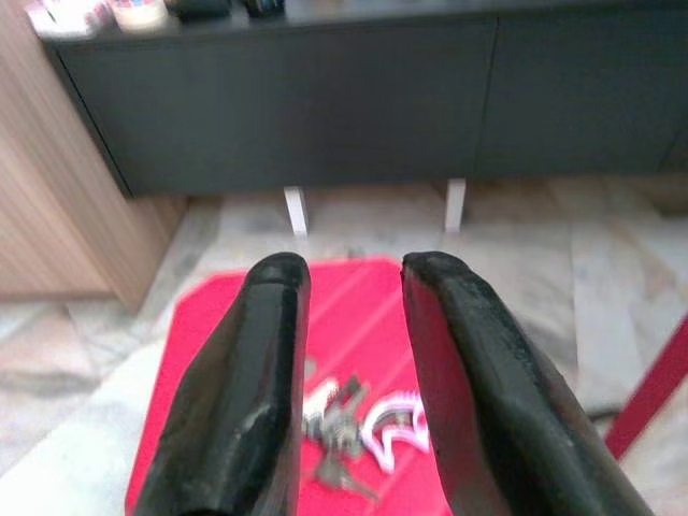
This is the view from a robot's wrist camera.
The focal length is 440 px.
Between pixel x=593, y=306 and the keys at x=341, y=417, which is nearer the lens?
the keys at x=341, y=417

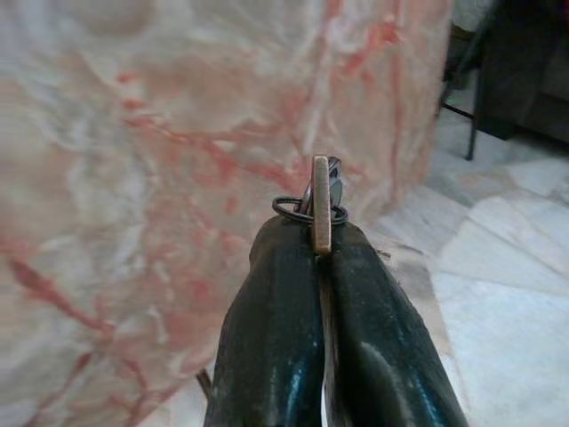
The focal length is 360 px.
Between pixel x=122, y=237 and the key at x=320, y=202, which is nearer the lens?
the key at x=320, y=202

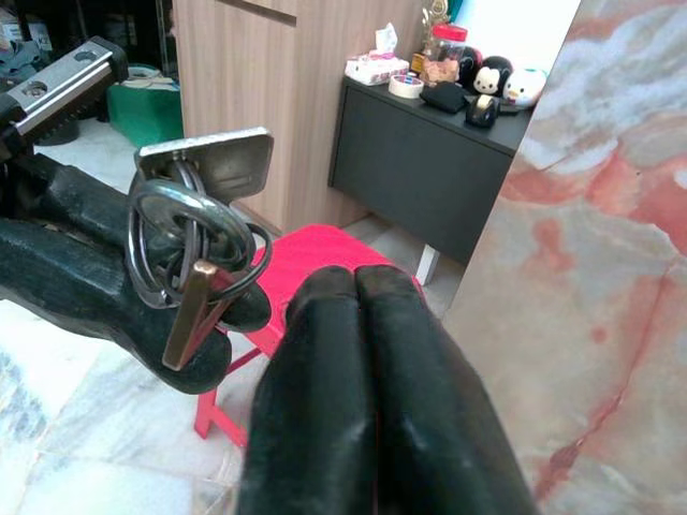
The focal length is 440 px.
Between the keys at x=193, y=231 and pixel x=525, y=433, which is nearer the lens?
the keys at x=193, y=231

